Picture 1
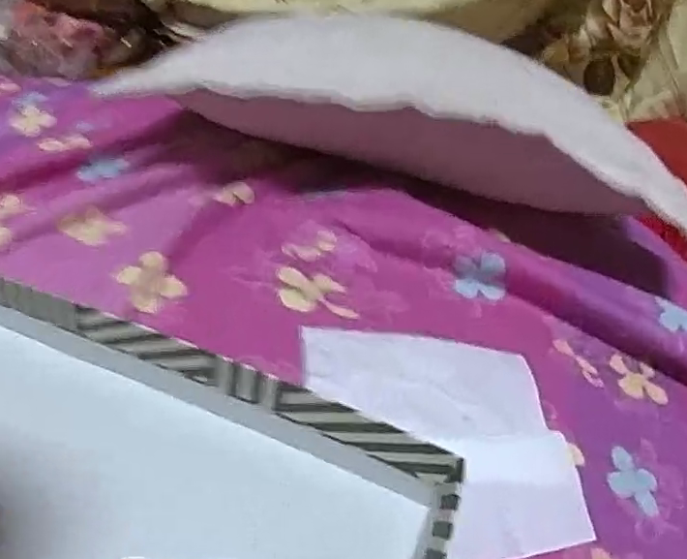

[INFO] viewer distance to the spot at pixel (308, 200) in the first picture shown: 0.417 m
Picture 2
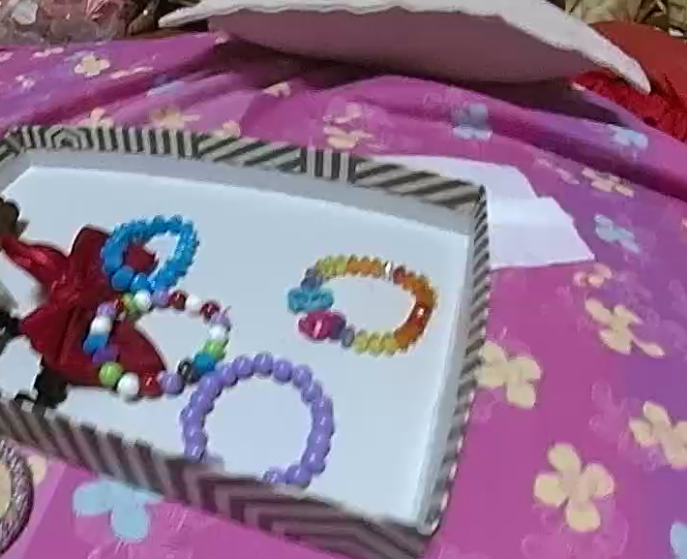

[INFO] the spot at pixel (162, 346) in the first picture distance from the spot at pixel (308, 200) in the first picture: 0.199 m
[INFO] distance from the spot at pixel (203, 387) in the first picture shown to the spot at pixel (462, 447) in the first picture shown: 0.125 m
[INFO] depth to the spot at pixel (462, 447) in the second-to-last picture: 0.272 m
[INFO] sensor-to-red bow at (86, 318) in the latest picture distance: 0.254 m
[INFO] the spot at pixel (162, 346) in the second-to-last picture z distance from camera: 0.245 m
